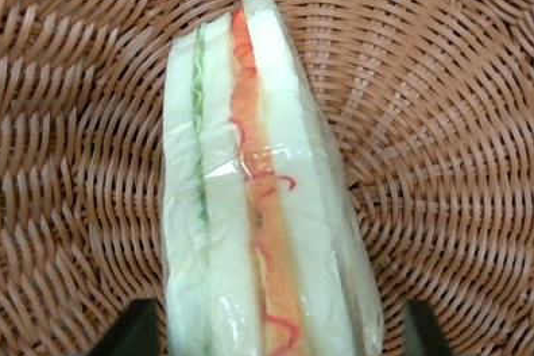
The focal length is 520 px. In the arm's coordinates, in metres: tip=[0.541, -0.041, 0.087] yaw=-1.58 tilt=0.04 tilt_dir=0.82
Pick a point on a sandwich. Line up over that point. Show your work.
Sandwich: at (259, 251)
Where the gripper would land: (284, 317)
Offset right in the picture ≈ -0.004 m
Offset up in the picture ≈ 0.029 m
Picture right, in the arm's axes = (cos(yaw), sin(yaw)) = (cos(-1.58), sin(-1.58)) = (-0.009, -1.000)
Picture up, in the arm's axes = (-sin(yaw), cos(yaw)) = (1.000, -0.009)
Move = offset right * picture right + offset up * picture up = -0.004 * (-0.009, -1.000) + 0.029 * (1.000, -0.009) = (0.029, 0.004) m
Target = tip + move = (0.541, -0.041) + (0.029, 0.004) = (0.570, -0.037) m
Distance to move = sqrt(0.029^2 + 0.004^2) = 0.029 m
Lined up before moving (within 0.02 m)? 0.029 >= 0.02, so no
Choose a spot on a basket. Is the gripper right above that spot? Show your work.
Basket: at (522, 144)
Where the gripper would land: (284, 317)
Offset right in the picture ≈ 0.097 m
Offset up in the picture ≈ 0.045 m
Picture right, in the arm's axes = (cos(yaw), sin(yaw)) = (cos(-1.58), sin(-1.58)) = (-0.009, -1.000)
Picture up, in the arm's axes = (-sin(yaw), cos(yaw)) = (1.000, -0.009)
Move = offset right * picture right + offset up * picture up = 0.097 * (-0.009, -1.000) + 0.045 * (1.000, -0.009) = (0.044, -0.097) m
Target = tip + move = (0.541, -0.041) + (0.044, -0.097) = (0.585, -0.138) m
Distance to move = sqrt(0.044^2 + (-0.097)^2) = 0.107 m
Lined up (within 0.02 m)? 0.107 >= 0.02, so no
